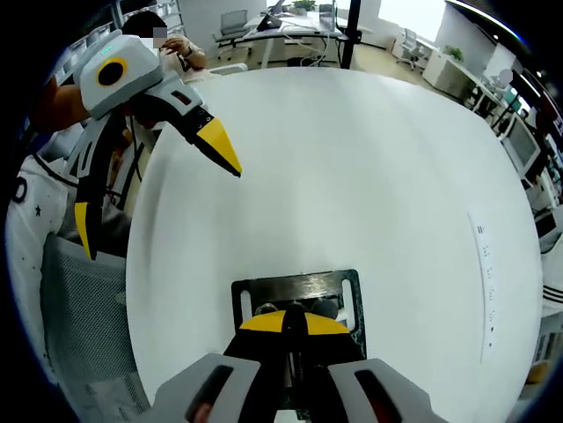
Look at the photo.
The distance between the lens and the spot at x=164, y=258 is 0.20 meters.
The spot at x=190, y=288 is at a depth of 0.19 meters.
The spot at x=158, y=189 is at a depth of 0.24 meters.
Comparing the spot at x=189, y=294 and the spot at x=408, y=95, the more distant object is the spot at x=408, y=95.
The spot at x=154, y=209 has a depth from the camera of 0.23 meters.
In this image, the depth of the spot at x=311, y=270 is roughly 0.20 meters.
